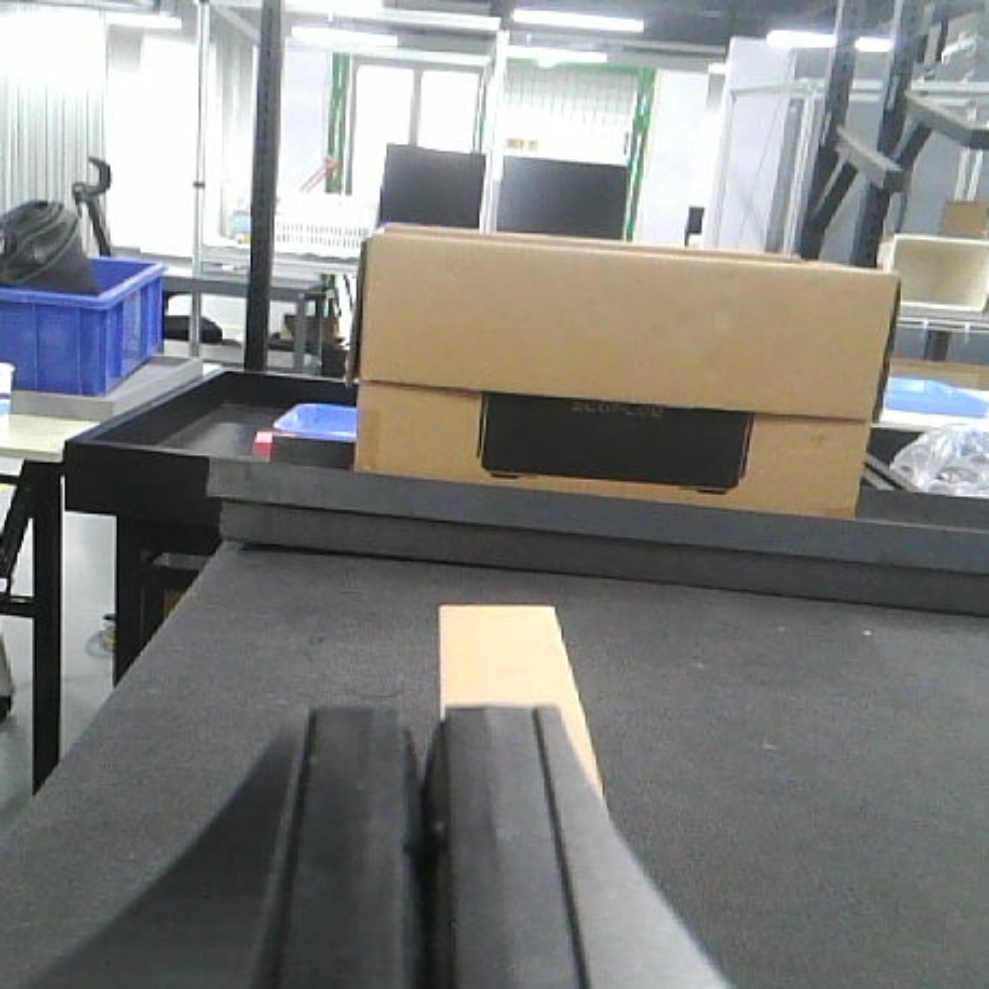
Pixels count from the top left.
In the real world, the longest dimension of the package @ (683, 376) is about 46.8 cm.
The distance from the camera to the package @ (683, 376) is 95.4 cm.
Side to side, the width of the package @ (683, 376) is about 22.2 cm.
